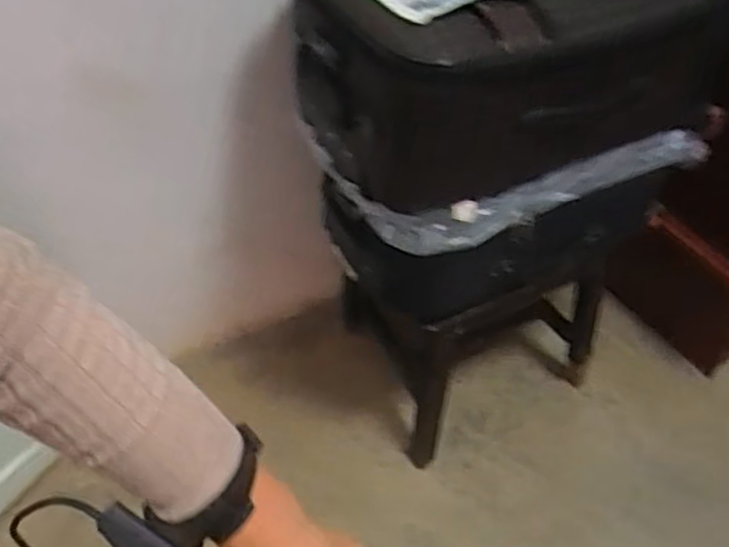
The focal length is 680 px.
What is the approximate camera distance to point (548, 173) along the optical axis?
36.81 inches

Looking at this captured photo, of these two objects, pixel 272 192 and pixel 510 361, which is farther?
pixel 510 361

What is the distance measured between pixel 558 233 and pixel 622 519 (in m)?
0.617

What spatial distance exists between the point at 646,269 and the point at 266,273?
76.3 cm

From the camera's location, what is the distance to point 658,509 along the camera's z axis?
1.256 metres

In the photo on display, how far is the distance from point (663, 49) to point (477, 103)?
0.775 ft

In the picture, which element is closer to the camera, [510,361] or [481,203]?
[481,203]

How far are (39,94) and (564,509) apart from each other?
1256 mm

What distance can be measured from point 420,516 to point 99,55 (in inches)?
39.62

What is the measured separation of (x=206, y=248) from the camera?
4.772ft

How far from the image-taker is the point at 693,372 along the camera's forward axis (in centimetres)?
140.9

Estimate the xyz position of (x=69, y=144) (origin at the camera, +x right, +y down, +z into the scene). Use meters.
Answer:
(-0.571, -0.251, 1.347)

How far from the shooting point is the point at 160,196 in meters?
1.391

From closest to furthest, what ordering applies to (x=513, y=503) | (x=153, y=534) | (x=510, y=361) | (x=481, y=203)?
(x=153, y=534) < (x=481, y=203) < (x=513, y=503) < (x=510, y=361)

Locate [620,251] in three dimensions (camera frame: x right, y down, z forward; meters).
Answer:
(0.476, -0.041, 1.241)

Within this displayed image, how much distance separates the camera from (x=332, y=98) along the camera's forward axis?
35.66 inches

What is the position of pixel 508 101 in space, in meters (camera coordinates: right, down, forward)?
(0.164, -0.195, 0.766)

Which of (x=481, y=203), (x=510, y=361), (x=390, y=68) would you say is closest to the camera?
(x=390, y=68)

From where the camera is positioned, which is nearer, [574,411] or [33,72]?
[33,72]

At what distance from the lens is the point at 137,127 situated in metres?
1.265

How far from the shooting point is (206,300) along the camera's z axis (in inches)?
61.94

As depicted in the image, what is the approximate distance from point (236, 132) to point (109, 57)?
0.825ft

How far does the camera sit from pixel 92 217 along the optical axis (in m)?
1.462
